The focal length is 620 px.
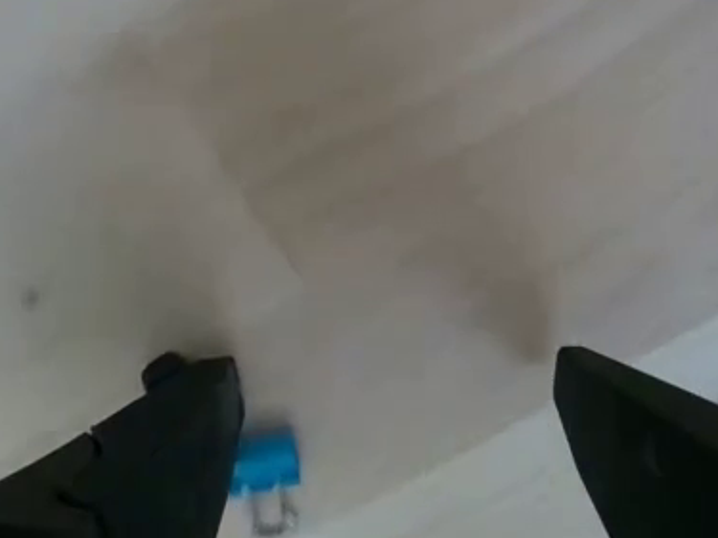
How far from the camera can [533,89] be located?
10.0 cm

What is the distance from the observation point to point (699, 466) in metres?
0.07

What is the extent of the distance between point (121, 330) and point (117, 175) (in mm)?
28

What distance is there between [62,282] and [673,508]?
0.309ft

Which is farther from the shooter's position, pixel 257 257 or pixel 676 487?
pixel 257 257

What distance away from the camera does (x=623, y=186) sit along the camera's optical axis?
0.11 m

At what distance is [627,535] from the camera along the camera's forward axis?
87 millimetres

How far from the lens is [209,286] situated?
10.5 cm

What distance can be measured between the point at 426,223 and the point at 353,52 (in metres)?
0.03

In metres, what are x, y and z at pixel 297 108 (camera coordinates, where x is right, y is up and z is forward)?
(-0.009, 0.025, 0.095)

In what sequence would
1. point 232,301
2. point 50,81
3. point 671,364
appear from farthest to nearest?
point 671,364 > point 232,301 > point 50,81

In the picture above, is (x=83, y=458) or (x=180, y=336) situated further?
(x=180, y=336)

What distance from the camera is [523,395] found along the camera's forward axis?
0.13 m

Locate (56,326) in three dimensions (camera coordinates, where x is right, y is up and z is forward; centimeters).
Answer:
(-5.1, -1.0, 10.3)

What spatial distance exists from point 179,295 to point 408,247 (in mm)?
40

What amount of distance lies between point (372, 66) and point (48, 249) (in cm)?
5.9

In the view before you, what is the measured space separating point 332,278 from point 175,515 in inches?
1.85

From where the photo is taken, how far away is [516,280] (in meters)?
0.12

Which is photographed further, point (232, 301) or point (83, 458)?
point (232, 301)

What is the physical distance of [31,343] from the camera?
104 millimetres

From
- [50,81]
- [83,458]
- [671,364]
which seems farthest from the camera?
[671,364]

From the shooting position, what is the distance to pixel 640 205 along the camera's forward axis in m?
0.11

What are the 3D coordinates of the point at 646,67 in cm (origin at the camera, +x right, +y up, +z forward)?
(4.7, 3.3, 10.1)
